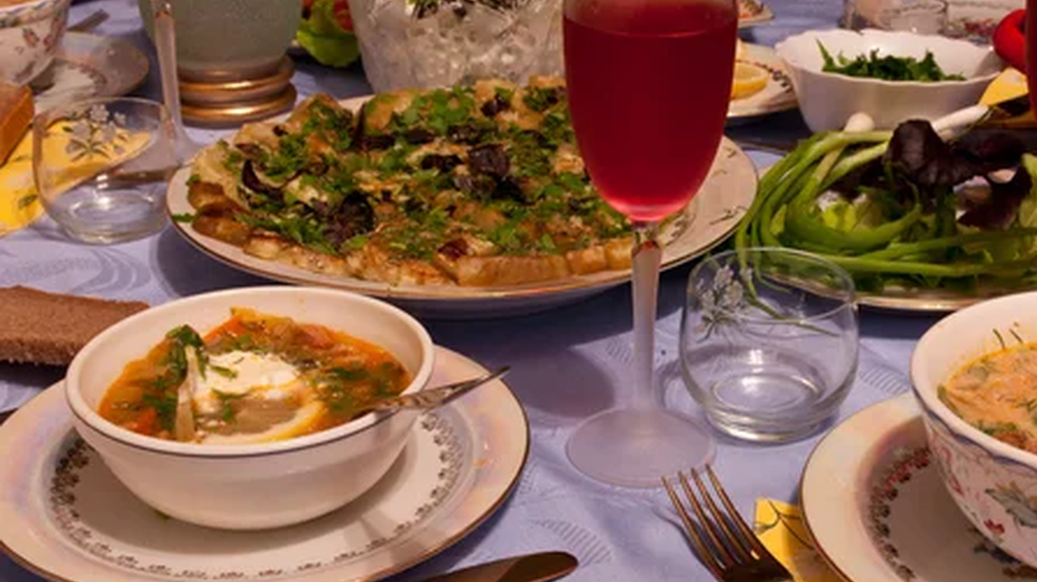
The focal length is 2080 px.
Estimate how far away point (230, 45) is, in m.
1.17
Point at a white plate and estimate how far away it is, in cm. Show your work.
Location: (523, 297)
Opposite edges: (184, 237), (736, 223)
Apparent span = sqrt((736 - 184)^2 + (237 - 223)^2) = 552 px
Actual span ≈ 25.4 cm
Distance = focal length * actual span / apparent span = 2080 * 25.4 / 552 = 95.7 cm
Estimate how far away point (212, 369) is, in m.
0.78
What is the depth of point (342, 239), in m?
0.93
